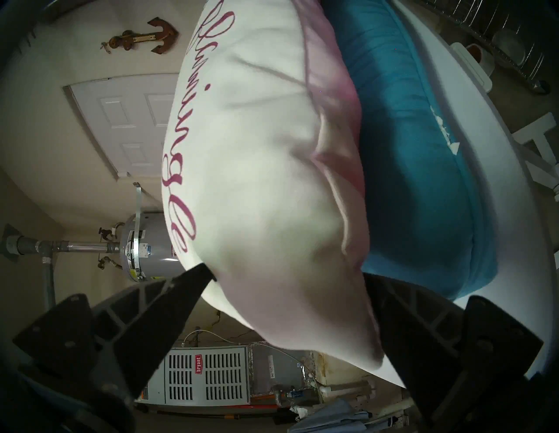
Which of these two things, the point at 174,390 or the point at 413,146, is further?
the point at 174,390

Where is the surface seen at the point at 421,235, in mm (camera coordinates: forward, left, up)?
(110, -79, -11)

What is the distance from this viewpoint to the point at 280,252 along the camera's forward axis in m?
0.08

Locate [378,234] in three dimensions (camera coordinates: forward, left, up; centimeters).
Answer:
(12.4, -6.0, -1.2)

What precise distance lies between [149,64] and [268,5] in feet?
3.61

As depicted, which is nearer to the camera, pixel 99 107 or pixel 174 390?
pixel 99 107

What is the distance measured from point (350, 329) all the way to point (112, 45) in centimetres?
123.1

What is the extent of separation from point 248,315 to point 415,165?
0.400ft

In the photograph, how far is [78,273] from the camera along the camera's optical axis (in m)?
1.89

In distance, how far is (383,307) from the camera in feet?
0.26

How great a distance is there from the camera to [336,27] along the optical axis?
0.558 ft

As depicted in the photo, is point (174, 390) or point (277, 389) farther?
point (277, 389)

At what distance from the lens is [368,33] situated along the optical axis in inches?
5.97

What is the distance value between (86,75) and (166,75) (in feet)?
1.40

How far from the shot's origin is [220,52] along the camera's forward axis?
12.8 centimetres

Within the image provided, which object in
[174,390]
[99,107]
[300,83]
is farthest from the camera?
[174,390]

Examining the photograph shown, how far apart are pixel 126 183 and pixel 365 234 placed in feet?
6.47

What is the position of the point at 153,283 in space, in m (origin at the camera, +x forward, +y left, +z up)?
(0.080, 0.049, -0.027)

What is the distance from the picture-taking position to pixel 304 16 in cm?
11.3

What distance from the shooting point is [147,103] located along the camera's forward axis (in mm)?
1052

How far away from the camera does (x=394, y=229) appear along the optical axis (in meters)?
0.12

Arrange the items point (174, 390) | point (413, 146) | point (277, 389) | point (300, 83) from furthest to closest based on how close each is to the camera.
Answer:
point (277, 389), point (174, 390), point (413, 146), point (300, 83)

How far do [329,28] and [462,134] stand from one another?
0.421 feet
